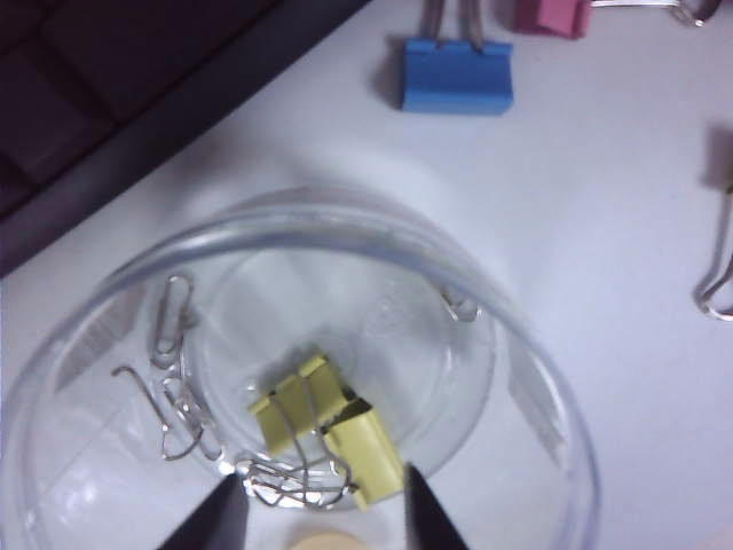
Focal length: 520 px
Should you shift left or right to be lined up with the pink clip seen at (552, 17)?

That's right.

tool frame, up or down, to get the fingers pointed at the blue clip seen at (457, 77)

The gripper should go up.

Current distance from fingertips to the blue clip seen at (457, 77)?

I estimate 91mm.

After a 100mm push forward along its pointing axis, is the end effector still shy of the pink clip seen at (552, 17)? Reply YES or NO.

NO

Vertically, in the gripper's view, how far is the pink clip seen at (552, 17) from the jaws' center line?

73mm up.

